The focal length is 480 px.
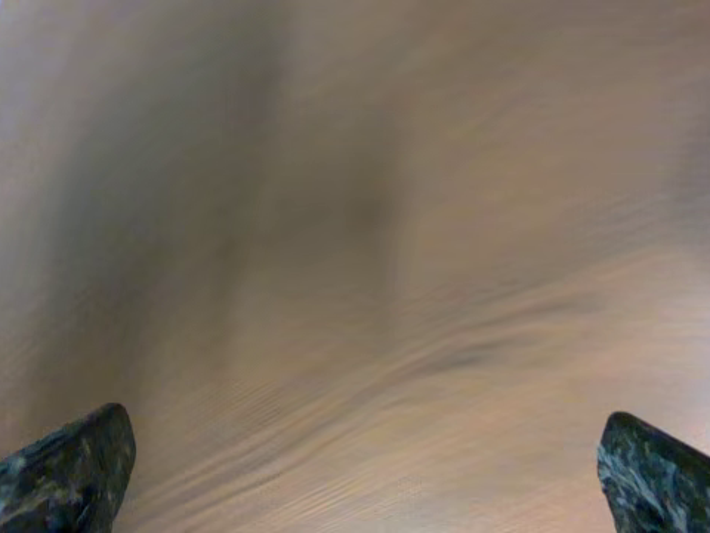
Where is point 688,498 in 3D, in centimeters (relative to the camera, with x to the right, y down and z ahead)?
(4.9, 3.4, 6.9)

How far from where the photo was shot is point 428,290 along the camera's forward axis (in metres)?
0.244

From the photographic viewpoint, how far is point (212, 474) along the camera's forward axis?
32.0 centimetres

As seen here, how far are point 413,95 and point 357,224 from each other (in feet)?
0.236

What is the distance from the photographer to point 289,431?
28.9cm

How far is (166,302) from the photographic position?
1.078 ft

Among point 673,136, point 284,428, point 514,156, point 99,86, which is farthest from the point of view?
point 99,86

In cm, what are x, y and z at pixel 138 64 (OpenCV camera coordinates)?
(-14.7, -13.7, 32.7)

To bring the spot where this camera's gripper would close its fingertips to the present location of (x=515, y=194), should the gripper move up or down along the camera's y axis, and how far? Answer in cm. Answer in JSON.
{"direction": "up", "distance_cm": 6.8}

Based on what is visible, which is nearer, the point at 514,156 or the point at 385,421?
the point at 514,156

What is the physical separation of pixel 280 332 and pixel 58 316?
21.3 centimetres

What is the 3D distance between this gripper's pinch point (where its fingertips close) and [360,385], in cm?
17.3

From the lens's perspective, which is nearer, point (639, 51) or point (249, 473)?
point (639, 51)

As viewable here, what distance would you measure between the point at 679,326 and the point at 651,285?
20 mm

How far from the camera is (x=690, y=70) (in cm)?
18.8

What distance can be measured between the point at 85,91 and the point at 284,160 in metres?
0.186

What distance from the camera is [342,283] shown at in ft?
0.872

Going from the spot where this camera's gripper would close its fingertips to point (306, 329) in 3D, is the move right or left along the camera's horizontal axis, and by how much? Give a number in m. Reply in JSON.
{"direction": "left", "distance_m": 0.030}

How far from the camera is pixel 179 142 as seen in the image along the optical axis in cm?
31.5

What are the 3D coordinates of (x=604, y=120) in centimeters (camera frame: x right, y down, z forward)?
(10.8, -6.3, 20.3)

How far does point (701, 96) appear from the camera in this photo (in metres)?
0.187

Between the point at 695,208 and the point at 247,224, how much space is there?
0.229 meters

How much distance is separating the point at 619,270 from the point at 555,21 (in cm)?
11.4

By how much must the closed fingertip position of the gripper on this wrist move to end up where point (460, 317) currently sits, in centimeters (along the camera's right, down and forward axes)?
(5.0, -0.9, 14.2)

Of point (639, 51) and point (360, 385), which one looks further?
point (360, 385)

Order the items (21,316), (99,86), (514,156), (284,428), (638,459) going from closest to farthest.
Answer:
(638,459), (514,156), (284,428), (99,86), (21,316)

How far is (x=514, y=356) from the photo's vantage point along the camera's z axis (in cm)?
22.6
